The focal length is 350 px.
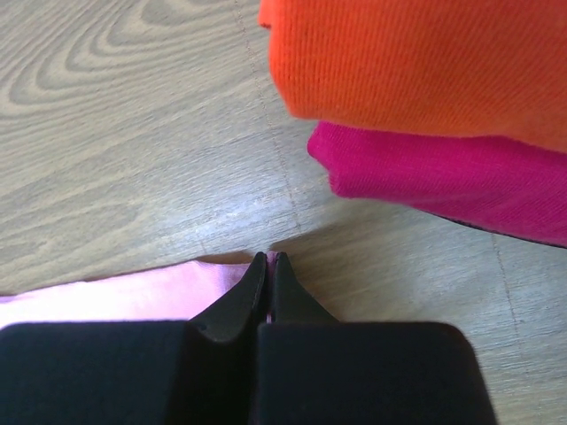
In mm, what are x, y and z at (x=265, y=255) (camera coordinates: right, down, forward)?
(-9, 17, 144)

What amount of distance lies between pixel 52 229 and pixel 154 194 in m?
0.067

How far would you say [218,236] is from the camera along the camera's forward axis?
15.8 centimetres

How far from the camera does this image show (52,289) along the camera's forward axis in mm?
188

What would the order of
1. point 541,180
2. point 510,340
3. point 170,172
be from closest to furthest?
1. point 541,180
2. point 510,340
3. point 170,172

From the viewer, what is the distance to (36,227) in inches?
7.26

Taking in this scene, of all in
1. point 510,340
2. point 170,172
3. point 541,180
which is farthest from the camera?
point 170,172

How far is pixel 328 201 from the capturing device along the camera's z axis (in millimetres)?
143

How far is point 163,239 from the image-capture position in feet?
0.544

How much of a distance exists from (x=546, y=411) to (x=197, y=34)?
207 mm

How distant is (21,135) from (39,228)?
49 millimetres

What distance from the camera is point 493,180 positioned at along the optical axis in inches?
2.59

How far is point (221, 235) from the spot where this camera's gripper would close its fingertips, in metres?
0.027

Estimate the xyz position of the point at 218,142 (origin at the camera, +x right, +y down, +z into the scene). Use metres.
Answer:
(-0.029, -0.031, 0.151)

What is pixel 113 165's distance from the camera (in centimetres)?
16.6

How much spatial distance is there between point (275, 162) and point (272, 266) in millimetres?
44

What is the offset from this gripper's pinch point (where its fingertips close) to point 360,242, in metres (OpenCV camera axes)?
(0.036, -0.008, -0.006)

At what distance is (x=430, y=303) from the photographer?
0.458ft

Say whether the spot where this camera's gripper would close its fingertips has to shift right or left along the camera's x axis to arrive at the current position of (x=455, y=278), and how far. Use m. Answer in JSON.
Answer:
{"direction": "right", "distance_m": 0.073}

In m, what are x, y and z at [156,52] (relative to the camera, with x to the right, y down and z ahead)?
(-0.057, -0.071, 0.151)

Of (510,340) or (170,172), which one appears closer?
(510,340)

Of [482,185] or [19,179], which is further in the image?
[19,179]

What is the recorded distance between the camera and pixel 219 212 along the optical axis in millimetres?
156

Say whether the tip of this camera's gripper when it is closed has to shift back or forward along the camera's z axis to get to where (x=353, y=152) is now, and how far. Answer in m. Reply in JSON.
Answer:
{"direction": "back", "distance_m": 0.078}

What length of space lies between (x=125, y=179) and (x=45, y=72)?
66 millimetres

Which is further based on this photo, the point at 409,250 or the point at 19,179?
the point at 19,179

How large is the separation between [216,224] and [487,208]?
0.368 ft
